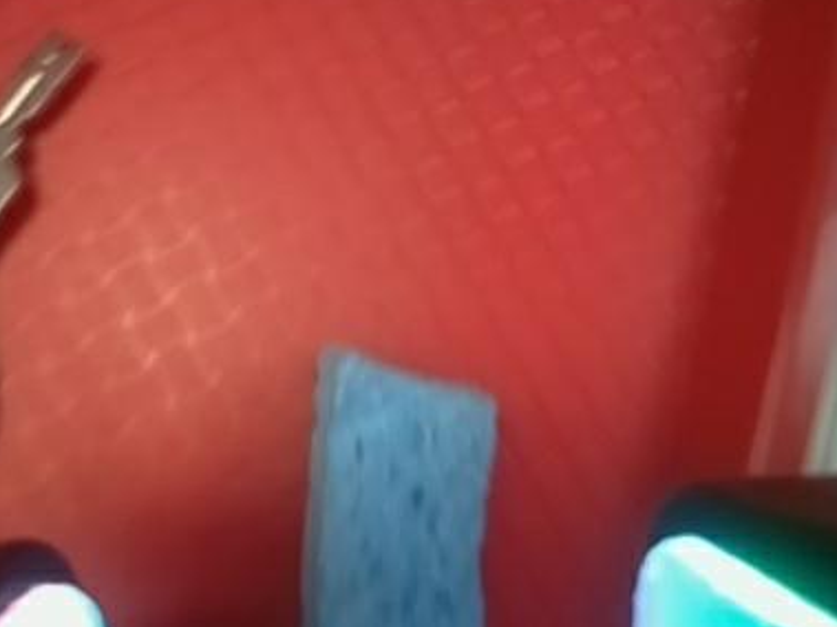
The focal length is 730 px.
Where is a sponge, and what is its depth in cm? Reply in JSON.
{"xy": [405, 444], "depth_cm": 11.3}
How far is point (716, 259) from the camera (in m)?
0.142
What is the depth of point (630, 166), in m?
0.142
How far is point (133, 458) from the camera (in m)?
0.128
